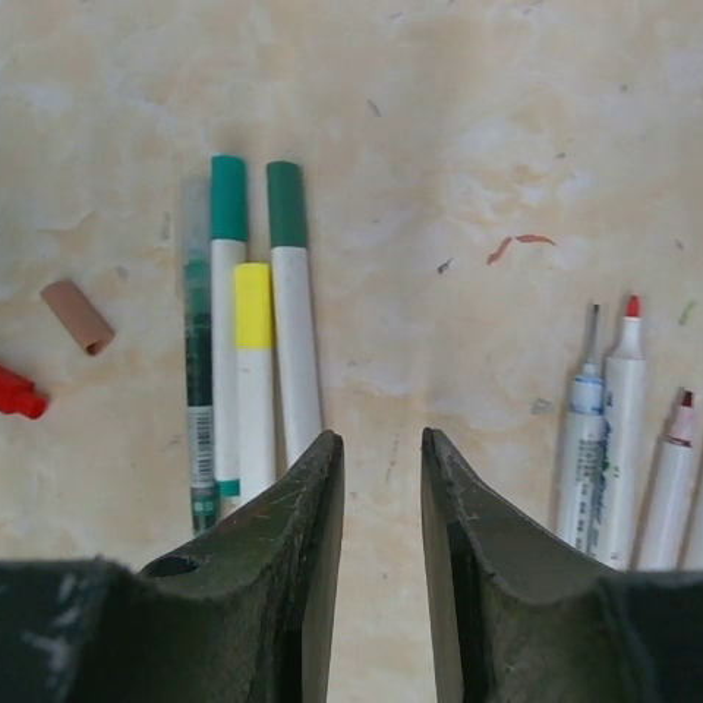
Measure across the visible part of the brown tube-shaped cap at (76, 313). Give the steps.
Real size ≈ 3.2 cm
Endpoints: (53, 284), (103, 347)
Size in the image = √((103 - 53)² + (347 - 284)²) = 80 px
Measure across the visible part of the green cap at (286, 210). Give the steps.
Real size ≈ 2.9 cm
Endpoints: (284, 161), (289, 244)
Size in the image = √((289 - 284)² + (244 - 161)²) = 83 px
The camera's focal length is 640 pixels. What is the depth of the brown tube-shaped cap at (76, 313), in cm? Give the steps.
Distance from the camera = focal length · real size / size in the image = 640 · 3.2 / 80 = 25.6 cm
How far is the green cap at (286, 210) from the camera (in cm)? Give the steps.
Distance from the camera = focal length · real size / size in the image = 640 · 2.9 / 83 = 22.4 cm
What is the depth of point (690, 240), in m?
0.20
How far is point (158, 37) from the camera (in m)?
0.24
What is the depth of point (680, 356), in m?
0.20
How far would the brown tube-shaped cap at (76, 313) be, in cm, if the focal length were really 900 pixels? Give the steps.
Distance from the camera = focal length · real size / size in the image = 900 · 3.2 / 80 = 36.0 cm
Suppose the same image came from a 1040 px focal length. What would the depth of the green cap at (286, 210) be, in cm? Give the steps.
Distance from the camera = focal length · real size / size in the image = 1040 · 2.9 / 83 = 36.3 cm
